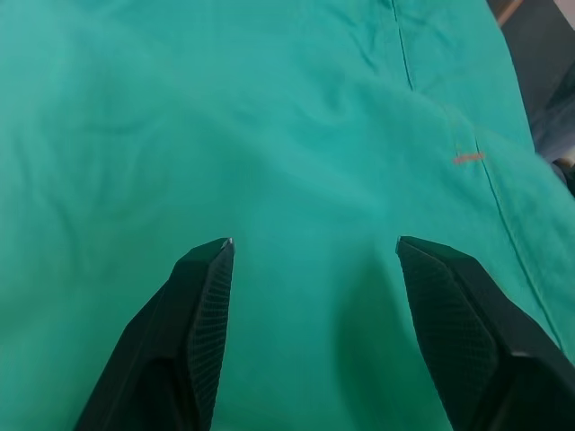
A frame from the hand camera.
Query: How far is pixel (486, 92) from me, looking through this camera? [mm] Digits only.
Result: 154
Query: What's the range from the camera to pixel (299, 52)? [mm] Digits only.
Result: 164
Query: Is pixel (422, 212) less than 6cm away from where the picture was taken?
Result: No
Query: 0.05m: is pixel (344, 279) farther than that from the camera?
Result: Yes
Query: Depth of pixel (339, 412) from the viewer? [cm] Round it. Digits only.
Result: 9
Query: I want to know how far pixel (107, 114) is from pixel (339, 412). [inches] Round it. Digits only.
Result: 5
